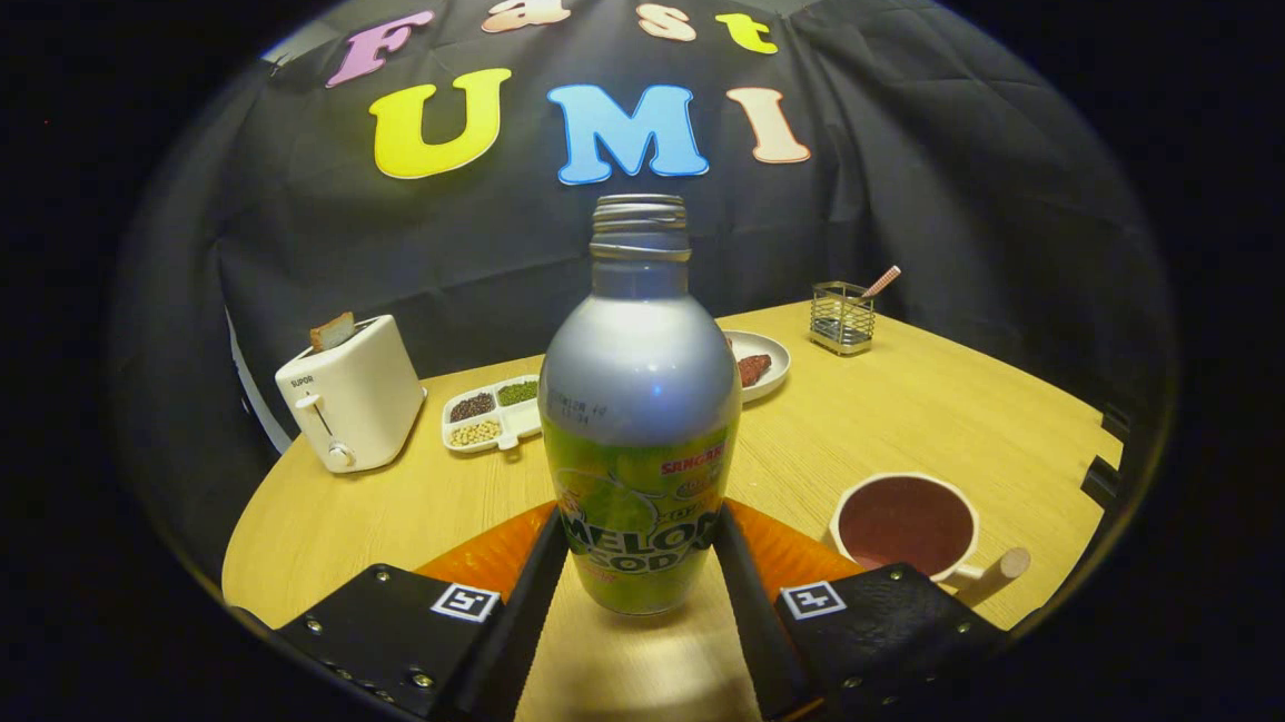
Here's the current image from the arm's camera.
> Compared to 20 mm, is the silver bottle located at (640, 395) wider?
yes
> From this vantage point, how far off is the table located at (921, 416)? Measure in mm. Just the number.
294
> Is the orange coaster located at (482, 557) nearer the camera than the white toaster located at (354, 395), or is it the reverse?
orange coaster
